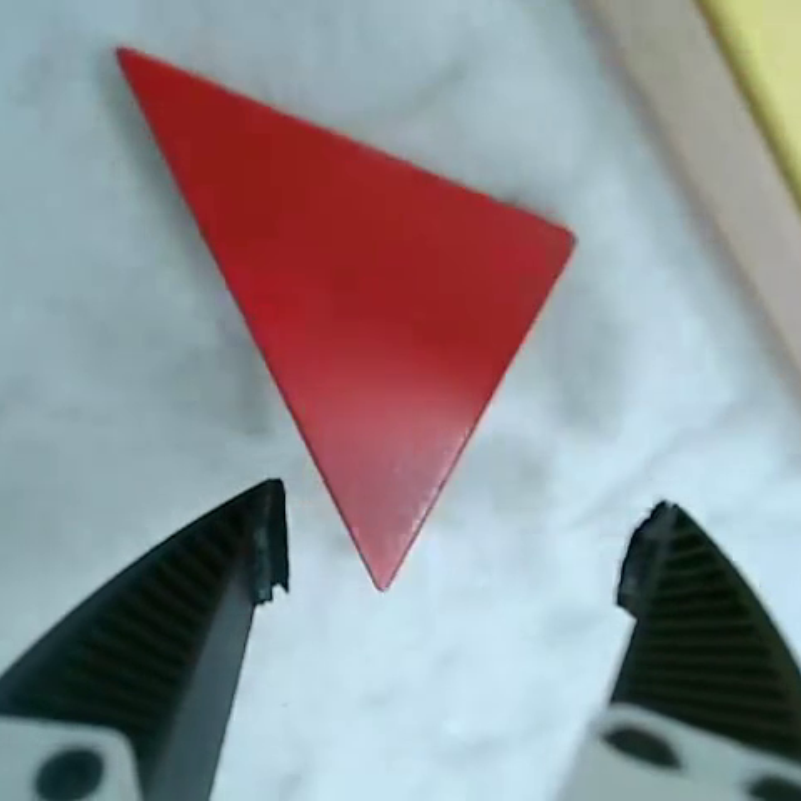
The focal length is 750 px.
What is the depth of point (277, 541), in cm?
12.3
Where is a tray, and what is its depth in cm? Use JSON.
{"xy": [706, 151], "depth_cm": 10.9}
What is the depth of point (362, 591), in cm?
14.7
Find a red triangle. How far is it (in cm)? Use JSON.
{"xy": [356, 284], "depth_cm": 11.6}
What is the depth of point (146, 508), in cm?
14.0
